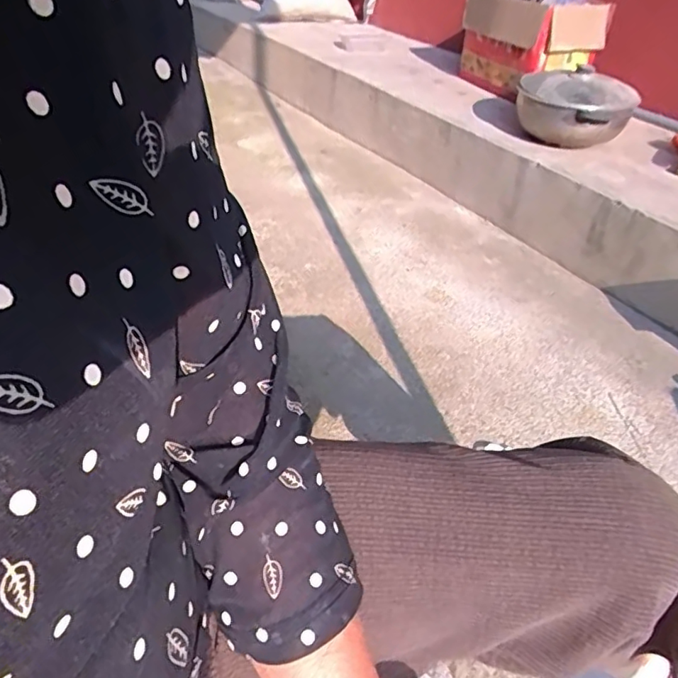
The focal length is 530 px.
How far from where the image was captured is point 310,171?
1.706 metres

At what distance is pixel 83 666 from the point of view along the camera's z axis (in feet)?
0.552

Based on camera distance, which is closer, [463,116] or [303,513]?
[303,513]

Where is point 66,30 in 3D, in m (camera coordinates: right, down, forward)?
(-0.074, -0.084, 0.145)

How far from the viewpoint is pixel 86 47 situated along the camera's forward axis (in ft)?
0.494

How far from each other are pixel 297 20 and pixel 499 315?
1873 millimetres

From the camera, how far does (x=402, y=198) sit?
1.593 metres

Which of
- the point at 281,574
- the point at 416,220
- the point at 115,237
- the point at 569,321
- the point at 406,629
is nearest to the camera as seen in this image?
the point at 115,237

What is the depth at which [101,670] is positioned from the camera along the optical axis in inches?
6.91

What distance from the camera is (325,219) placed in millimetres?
1496

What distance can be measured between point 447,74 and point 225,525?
6.330 feet

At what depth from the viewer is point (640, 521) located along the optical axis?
312mm

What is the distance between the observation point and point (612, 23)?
1.296 metres

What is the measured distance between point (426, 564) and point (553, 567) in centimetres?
7.2

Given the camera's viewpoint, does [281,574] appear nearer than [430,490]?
Yes

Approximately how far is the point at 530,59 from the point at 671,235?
0.626 m

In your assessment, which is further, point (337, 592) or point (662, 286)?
point (662, 286)

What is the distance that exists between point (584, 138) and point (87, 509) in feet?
5.092

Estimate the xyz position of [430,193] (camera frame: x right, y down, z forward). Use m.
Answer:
(0.283, -0.447, 1.644)

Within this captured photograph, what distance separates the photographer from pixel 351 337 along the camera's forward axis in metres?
1.117

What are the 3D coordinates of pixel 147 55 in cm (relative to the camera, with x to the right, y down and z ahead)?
(-6.0, -8.8, 16.6)

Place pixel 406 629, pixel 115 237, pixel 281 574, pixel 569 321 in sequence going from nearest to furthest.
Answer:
pixel 115 237 < pixel 281 574 < pixel 406 629 < pixel 569 321

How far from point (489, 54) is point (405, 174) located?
413 mm
